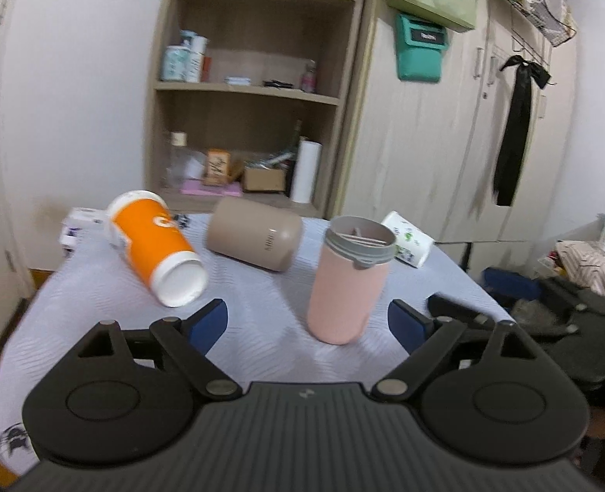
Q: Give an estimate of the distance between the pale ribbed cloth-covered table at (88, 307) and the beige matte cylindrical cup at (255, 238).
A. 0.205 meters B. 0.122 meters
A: A
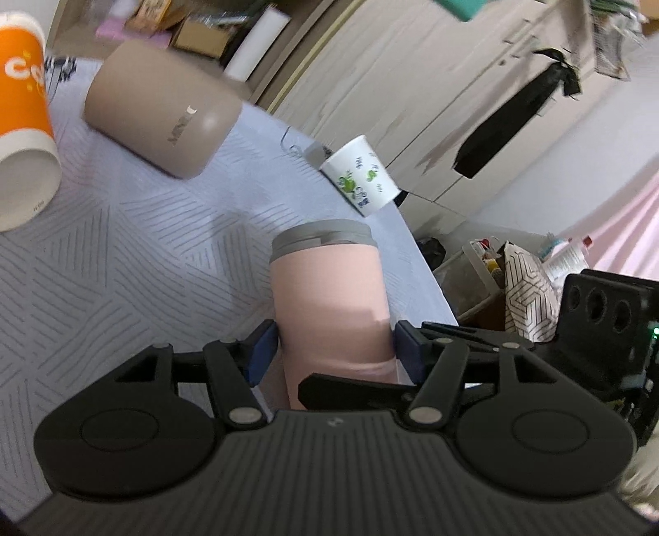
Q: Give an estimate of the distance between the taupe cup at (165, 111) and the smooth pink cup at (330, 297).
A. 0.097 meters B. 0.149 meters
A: B
